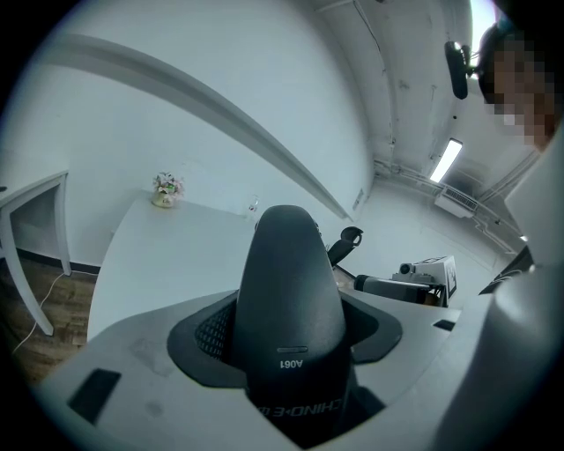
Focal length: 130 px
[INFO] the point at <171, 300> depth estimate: 0.7 feet
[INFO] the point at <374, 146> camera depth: 7.5 feet
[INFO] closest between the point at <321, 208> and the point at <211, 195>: the point at <211, 195>
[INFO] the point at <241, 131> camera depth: 2.9 feet
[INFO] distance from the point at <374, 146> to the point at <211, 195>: 10.4 feet
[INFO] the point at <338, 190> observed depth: 6.7 feet
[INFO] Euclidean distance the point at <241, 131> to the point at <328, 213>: 6.7 feet
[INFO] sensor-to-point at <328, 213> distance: 8.1 feet
